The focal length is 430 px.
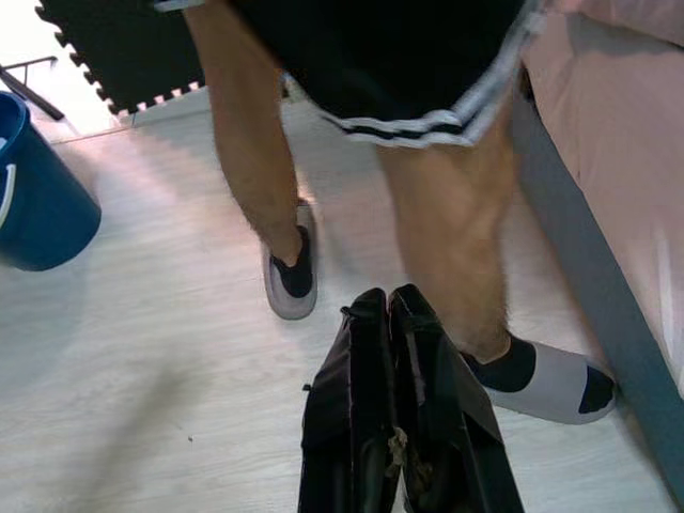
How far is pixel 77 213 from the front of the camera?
36.08 inches

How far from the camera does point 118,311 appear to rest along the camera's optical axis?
0.864 metres

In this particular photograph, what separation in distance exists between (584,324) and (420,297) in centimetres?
72.1

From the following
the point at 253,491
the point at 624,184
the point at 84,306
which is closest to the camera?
the point at 624,184

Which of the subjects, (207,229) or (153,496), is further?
(207,229)

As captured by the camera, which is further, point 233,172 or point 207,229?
point 207,229

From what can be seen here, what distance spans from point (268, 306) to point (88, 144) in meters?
0.710

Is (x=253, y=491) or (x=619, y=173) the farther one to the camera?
(x=253, y=491)

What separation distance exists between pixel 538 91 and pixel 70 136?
1.116 m

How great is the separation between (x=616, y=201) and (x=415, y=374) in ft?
1.773

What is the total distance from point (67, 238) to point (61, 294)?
4.51 inches

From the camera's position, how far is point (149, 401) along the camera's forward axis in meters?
0.761

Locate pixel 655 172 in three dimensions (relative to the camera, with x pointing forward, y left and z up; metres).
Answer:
(0.447, -0.310, 0.082)

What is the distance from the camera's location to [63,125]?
1.175 metres

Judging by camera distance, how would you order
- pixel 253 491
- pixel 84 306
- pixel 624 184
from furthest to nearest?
1. pixel 84 306
2. pixel 253 491
3. pixel 624 184

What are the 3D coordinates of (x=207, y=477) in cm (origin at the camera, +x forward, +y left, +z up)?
(68.1, 21.0, -34.1)

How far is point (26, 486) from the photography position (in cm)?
72.9

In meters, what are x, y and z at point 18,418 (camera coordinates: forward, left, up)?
(0.790, 0.578, -0.289)

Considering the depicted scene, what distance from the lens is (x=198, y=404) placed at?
2.430 ft

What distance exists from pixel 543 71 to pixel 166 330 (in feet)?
2.486

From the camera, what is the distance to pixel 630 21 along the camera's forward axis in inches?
17.28

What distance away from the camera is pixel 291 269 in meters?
0.738

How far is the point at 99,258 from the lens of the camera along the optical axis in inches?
36.86
